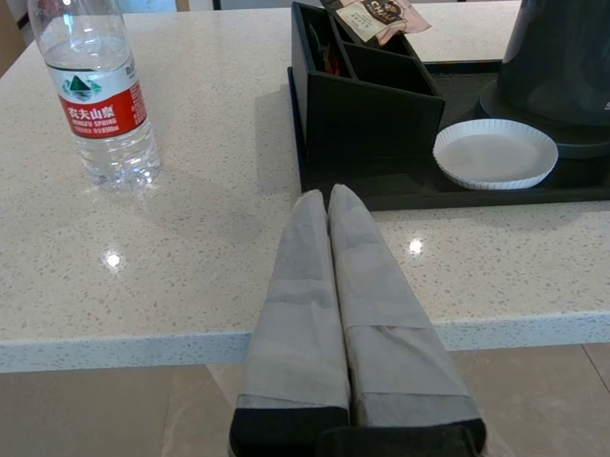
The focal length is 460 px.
How far into the scene is the kettle at (594, 42), counting from the camera? Give it in cm.
36.9cm
Compute the norm of the vector from the tray at (538, 194) to the point at (203, 42). Give it in cm.
47.3cm
distance camera the point at (565, 286)
Give it in cm.
32.6cm
